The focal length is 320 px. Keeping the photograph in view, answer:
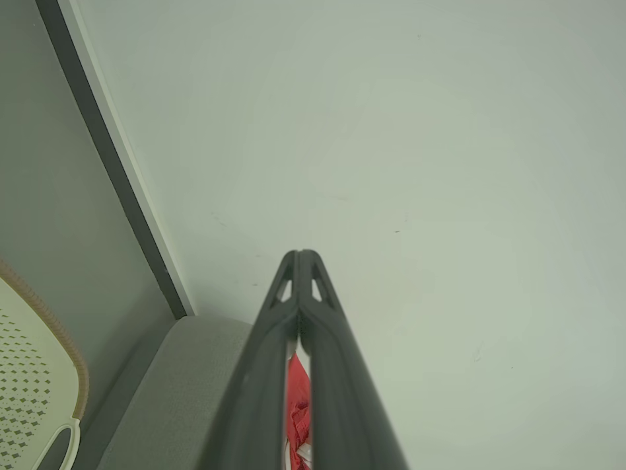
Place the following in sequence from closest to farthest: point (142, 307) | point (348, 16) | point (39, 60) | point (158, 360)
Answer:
point (348, 16), point (39, 60), point (158, 360), point (142, 307)

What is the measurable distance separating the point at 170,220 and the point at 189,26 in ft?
1.143

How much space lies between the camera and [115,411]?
543 millimetres

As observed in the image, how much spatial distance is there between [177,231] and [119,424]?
37.2cm

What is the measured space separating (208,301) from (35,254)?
36.8 cm

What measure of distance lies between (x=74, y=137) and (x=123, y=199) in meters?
0.140

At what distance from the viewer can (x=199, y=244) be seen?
678 millimetres

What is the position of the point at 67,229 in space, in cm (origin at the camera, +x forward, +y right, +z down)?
(53.6, -43.5, -1.0)

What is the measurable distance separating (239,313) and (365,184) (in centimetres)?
46.3

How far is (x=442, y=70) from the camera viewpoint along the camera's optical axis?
1.383ft

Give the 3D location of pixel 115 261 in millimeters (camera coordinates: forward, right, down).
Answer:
(639, -411, 55)

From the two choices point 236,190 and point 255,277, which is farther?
point 255,277

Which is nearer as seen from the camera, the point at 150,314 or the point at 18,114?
the point at 18,114

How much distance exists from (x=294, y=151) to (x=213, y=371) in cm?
43.5

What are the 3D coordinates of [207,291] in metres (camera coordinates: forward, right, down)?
(0.746, -0.251, 0.135)

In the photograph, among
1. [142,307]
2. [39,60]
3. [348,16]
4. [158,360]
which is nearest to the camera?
[348,16]

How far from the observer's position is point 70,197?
21.19 inches

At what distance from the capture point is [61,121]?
51.7cm

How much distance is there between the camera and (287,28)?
1.478 ft

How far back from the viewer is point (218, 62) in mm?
498

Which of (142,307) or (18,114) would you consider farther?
(142,307)

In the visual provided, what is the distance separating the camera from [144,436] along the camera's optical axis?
0.492 metres

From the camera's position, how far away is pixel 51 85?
0.505 metres
